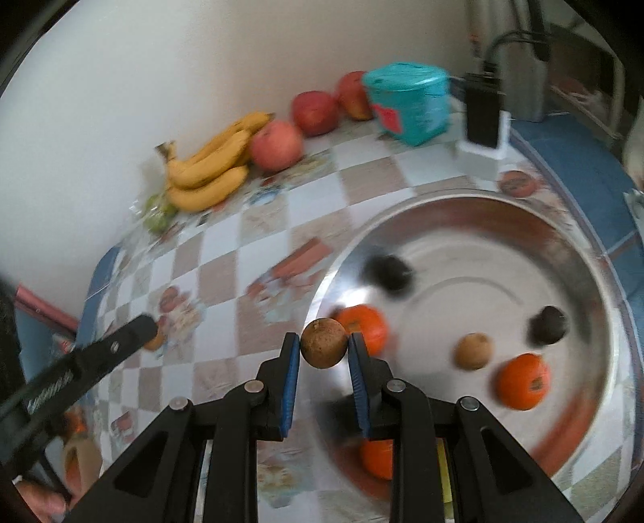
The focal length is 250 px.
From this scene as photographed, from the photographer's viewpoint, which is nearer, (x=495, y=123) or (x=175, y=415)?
(x=175, y=415)

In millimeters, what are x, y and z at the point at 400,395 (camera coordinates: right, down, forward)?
(27, 40, 74)

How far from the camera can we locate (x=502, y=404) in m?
0.12

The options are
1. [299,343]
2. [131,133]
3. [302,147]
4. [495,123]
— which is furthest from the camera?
[131,133]

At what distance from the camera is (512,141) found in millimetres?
198

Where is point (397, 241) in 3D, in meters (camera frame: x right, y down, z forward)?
(0.061, -0.028, 0.188)

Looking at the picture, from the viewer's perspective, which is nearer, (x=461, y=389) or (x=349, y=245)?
(x=461, y=389)

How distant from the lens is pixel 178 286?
30.0cm

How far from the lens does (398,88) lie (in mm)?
186

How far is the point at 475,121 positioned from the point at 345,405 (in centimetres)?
26.3

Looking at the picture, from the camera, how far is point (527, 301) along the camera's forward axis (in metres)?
0.14

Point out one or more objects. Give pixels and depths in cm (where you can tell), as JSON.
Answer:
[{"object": "rough brown fruit", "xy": [324, 348], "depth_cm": 11.6}, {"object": "steel tray", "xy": [600, 282]}, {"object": "small brown fruit", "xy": [474, 351], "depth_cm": 12.6}, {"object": "orange", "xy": [366, 328]}]

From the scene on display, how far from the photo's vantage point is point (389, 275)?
6.90 inches

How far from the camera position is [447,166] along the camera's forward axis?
219 mm

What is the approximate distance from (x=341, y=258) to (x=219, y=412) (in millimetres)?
138

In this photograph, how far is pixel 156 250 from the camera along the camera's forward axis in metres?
0.37

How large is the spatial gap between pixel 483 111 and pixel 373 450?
0.887 feet

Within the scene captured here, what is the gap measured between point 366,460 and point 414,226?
17.1 centimetres
